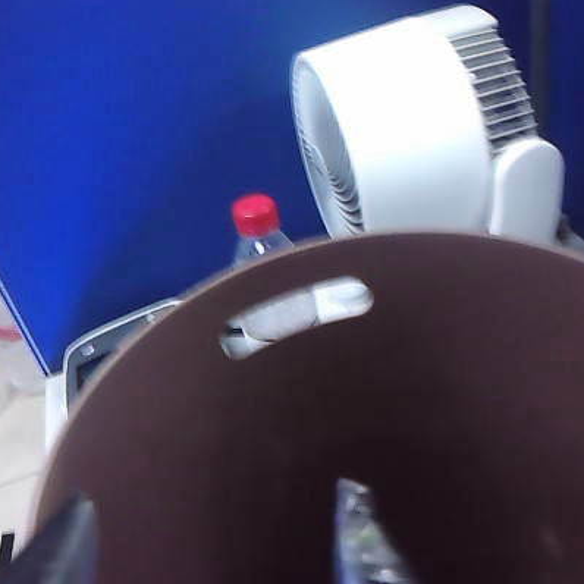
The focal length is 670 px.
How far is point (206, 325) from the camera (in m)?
0.271
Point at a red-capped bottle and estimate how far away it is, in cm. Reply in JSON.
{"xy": [257, 225], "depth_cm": 49.0}
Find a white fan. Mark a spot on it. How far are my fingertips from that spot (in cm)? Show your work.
Where the fingertips would meet: pixel (214, 501), depth ~ 9.6 cm
White fan: pixel (415, 128), depth ~ 47.3 cm
Forward = object depth - fingertip depth = 47.3 - 9.6 = 37.7 cm
Right of the fingertips ~ 10.7 cm
Down from the fingertips ~ -11.7 cm
Total distance = sqrt(forward**2 + right**2 + down**2) = sqrt(37.7**2 + 10.7**2 + (-11.7)**2) = 40.9 cm
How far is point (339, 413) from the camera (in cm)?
31.5
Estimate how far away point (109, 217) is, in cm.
64.9
